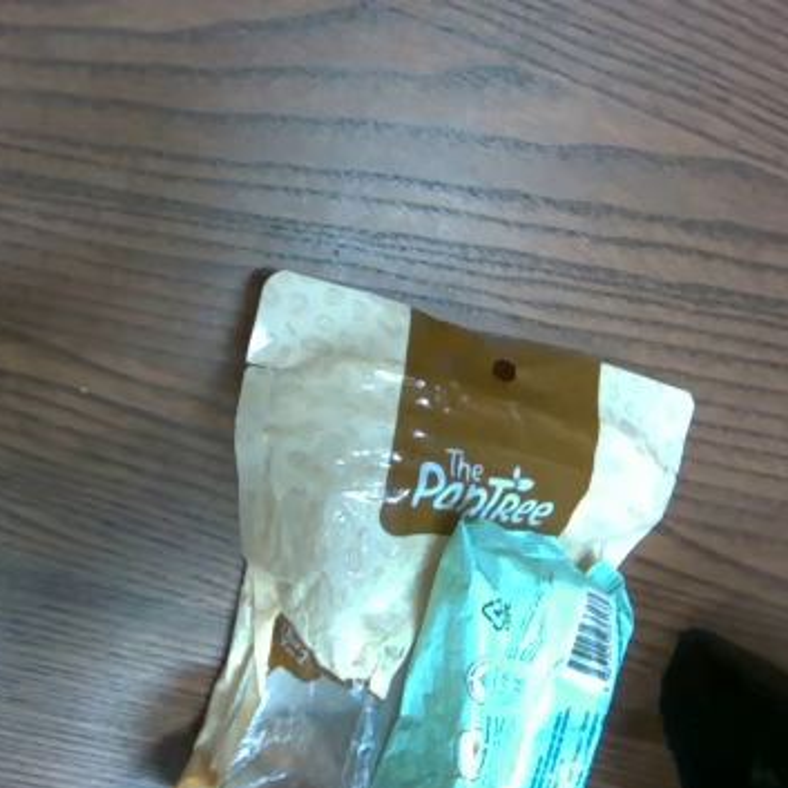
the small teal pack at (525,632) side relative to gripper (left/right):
right
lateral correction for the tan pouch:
right
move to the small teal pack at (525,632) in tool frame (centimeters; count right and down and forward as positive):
[6.1, 7.3, 8.1]
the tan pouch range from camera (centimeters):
20.1
